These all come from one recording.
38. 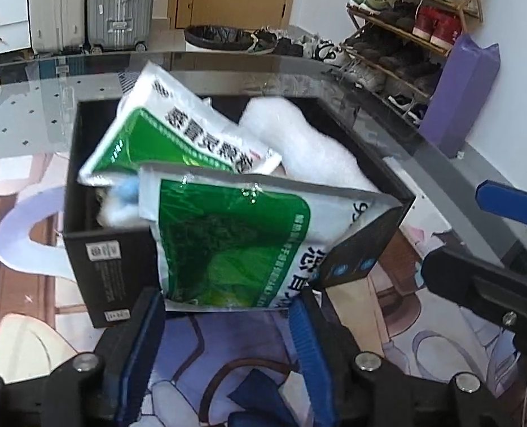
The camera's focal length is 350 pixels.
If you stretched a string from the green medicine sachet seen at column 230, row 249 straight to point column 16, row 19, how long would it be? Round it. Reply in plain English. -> Around 187 centimetres.
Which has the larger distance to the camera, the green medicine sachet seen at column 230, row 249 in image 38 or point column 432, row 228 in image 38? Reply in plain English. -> The more distant is point column 432, row 228 in image 38.
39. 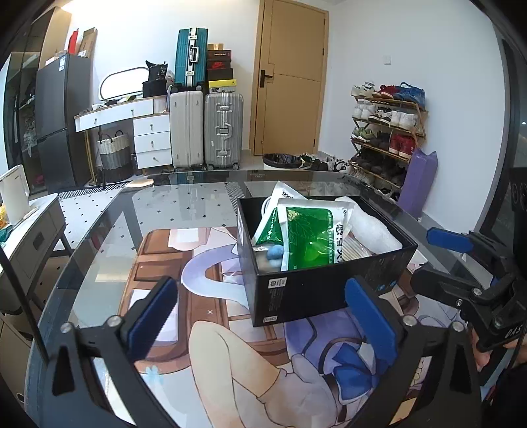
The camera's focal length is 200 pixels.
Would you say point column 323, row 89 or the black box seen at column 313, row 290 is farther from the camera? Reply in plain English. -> Point column 323, row 89 is deeper.
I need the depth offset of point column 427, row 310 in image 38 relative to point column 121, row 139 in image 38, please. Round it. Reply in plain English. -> I'd say 8 centimetres.
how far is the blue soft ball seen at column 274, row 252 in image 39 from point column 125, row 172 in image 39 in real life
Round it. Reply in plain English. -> Straight line: 201 centimetres.
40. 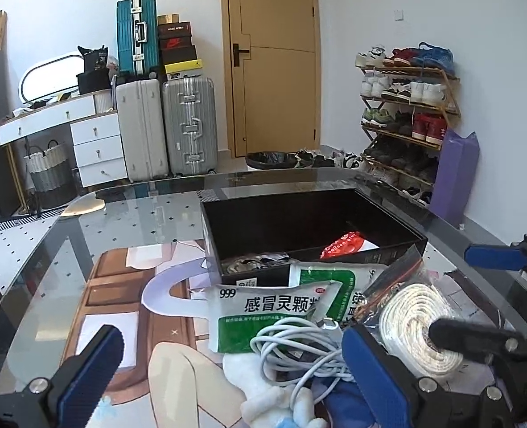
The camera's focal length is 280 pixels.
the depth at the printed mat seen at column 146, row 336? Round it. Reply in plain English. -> Roughly 19 centimetres from the viewpoint.
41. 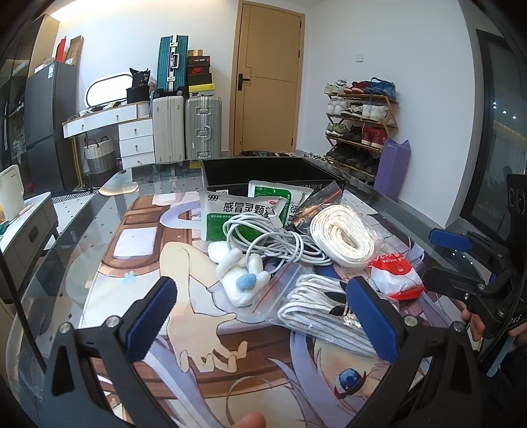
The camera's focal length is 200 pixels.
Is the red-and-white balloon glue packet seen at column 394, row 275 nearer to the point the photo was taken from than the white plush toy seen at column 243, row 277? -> No
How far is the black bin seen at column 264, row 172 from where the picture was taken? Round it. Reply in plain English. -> It's 33 centimetres away.
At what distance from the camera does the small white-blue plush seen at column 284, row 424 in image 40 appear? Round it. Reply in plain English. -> Approximately 11 centimetres.
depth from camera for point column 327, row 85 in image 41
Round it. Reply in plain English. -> I'd say 155 centimetres.
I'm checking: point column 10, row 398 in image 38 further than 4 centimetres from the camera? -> Yes
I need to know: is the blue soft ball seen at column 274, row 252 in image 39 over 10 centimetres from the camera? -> Yes
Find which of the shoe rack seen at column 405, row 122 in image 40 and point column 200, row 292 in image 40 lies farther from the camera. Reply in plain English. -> That would be the shoe rack seen at column 405, row 122 in image 40.
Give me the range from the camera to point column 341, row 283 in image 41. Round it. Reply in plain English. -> Somewhere near 16 centimetres.
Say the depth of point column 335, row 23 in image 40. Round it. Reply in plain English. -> Depth: 201 centimetres.
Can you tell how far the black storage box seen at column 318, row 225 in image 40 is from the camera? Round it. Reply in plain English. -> It's about 31 centimetres away.
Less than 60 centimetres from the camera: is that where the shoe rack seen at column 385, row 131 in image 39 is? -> No
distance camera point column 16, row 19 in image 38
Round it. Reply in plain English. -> Roughly 118 centimetres from the viewpoint.
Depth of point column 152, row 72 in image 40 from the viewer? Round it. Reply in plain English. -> About 156 centimetres from the camera.
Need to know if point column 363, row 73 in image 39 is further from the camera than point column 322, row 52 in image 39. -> No
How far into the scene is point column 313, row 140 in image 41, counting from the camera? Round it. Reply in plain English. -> Maybe 237 centimetres.
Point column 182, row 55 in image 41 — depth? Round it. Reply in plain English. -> 130 centimetres, roughly.
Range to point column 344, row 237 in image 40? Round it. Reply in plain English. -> I'd say 28 centimetres.
